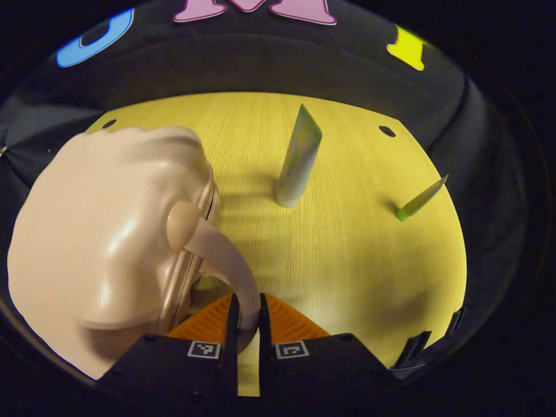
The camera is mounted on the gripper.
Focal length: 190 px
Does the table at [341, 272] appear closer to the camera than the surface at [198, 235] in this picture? no
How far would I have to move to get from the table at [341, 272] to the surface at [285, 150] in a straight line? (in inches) around 9.5 inches
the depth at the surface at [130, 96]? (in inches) around 13.9 inches
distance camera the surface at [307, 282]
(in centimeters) around 21.2 centimeters
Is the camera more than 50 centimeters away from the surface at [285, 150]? no
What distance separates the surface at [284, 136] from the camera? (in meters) around 0.332 meters
